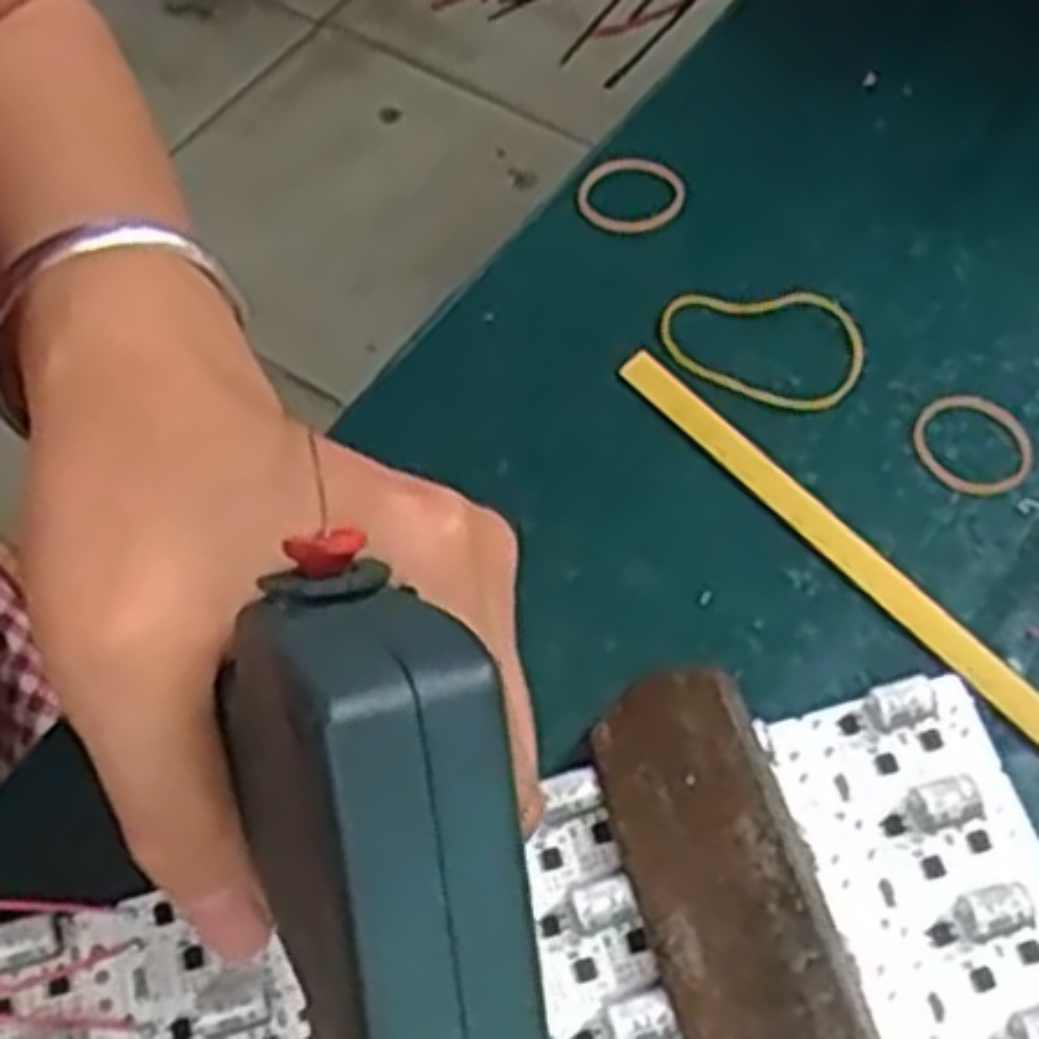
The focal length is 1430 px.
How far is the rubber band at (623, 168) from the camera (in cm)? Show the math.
Opposite edges: (574, 196), (686, 196)
Physical size ≈ 3.3 cm
Apparent size = 686 − 574 = 112 px
Distance from the camera = focal length × physical size ÷ apparent size = 1430 × 3.3 ÷ 112 = 42.1 cm
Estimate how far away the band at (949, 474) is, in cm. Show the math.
Opposite edges: (910, 443), (1033, 443)
Physical size ≈ 3.2 cm
Apparent size = 1033 − 910 = 123 px
Distance from the camera = focal length × physical size ÷ apparent size = 1430 × 3.2 ÷ 123 = 37.2 cm
